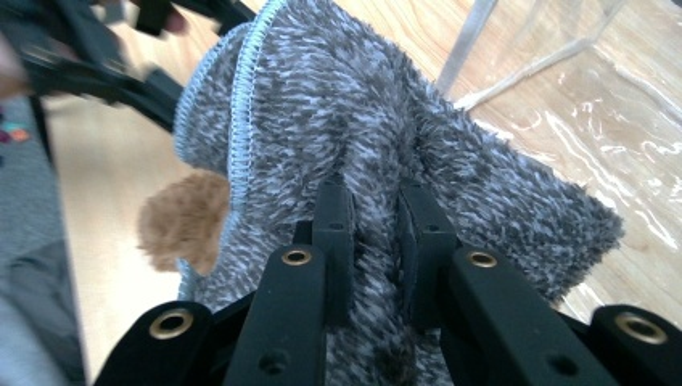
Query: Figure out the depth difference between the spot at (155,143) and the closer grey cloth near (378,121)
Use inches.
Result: Taking the grey cloth near (378,121) as the reference, the spot at (155,143) is farther away by 7.5in.
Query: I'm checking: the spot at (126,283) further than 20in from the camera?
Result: no
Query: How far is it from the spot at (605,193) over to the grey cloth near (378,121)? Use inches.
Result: As the crow flies, the spot at (605,193) to the grey cloth near (378,121) is 9.8in.
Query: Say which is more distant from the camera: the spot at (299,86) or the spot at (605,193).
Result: Between the spot at (299,86) and the spot at (605,193), the one lying at greater depth is the spot at (605,193).
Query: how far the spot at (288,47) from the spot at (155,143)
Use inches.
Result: The actual distance between the spot at (288,47) and the spot at (155,143) is close to 9.1in.
